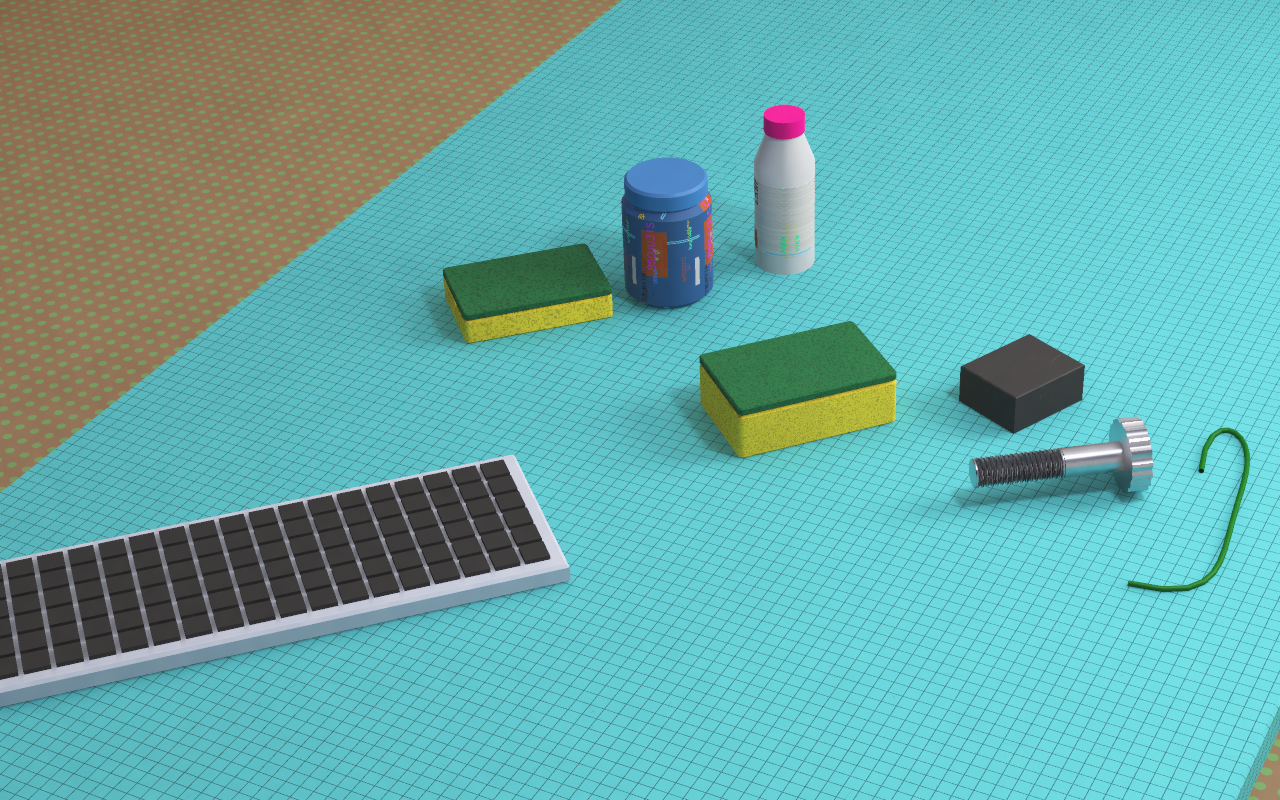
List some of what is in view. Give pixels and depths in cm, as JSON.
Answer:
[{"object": "jar", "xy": [667, 233], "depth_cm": 170.2}, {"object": "box", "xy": [1021, 383], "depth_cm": 159.0}]

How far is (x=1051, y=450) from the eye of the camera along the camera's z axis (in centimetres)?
151.9

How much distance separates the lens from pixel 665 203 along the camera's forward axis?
1692 mm

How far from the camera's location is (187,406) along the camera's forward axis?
1.66m

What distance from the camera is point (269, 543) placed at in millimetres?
1494

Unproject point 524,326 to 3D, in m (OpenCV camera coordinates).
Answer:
(-0.083, -0.053, 1.716)

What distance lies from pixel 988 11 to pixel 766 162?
51.1 centimetres

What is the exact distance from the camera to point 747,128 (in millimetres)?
1982

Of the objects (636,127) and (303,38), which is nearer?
(636,127)

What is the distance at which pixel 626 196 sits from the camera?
1712mm

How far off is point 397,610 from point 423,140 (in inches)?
95.79

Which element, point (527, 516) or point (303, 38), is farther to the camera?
point (303, 38)

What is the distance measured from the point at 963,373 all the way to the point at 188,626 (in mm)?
544

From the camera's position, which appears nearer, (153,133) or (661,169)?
(661,169)

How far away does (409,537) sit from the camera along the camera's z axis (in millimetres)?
1491

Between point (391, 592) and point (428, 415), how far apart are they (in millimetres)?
217

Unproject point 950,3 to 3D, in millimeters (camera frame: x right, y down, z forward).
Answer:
(283, -361, 2177)

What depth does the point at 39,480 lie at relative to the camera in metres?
1.59
